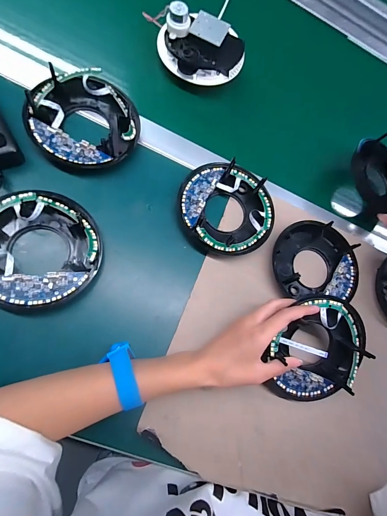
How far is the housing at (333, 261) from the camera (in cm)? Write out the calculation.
Edges: (272, 263), (357, 263)
Real span ≈ 12.1 cm
Span in pixels = 357 - 272 = 85 px
Focal length ≈ 280 px
Distance = focal length × real span / span in pixels = 280 × 12.1 / 85 = 39.9 cm
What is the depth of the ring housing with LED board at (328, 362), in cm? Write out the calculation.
Edges: (261, 358), (376, 358)
Real span ≈ 13.6 cm
Span in pixels = 376 - 261 = 115 px
Distance = focal length × real span / span in pixels = 280 × 13.6 / 115 = 33.1 cm
